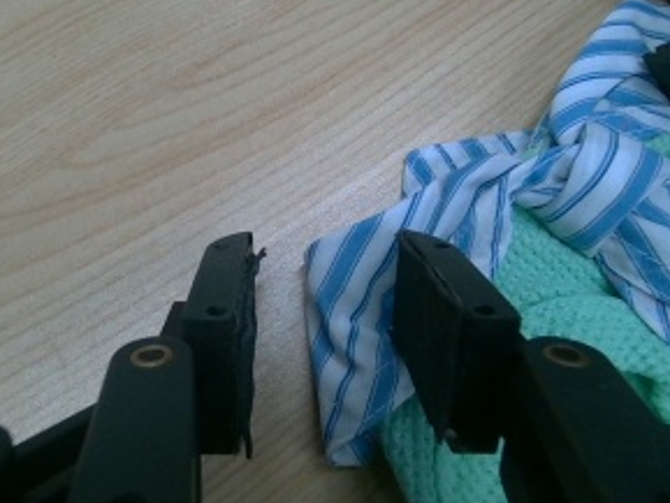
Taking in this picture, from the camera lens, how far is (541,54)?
143 millimetres

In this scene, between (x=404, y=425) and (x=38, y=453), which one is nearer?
(x=38, y=453)

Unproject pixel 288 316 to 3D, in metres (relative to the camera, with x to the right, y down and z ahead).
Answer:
(-0.011, 0.014, 0.112)

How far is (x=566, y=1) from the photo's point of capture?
150mm

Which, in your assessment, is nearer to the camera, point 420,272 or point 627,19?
point 420,272

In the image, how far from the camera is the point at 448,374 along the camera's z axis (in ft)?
0.24

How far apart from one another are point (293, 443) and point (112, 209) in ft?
0.22

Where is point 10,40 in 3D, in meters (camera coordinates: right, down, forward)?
(-0.084, -0.055, 0.120)

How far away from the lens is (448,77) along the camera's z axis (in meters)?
0.14

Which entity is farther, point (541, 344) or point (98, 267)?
point (98, 267)

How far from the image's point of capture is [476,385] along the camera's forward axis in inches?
2.82

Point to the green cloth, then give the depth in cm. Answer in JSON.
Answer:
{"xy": [571, 286], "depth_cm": 11.3}

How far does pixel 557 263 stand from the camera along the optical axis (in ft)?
0.37

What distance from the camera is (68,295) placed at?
0.10 meters

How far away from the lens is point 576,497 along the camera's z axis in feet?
0.17

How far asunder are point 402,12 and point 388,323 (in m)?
0.09

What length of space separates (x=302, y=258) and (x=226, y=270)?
0.04 meters
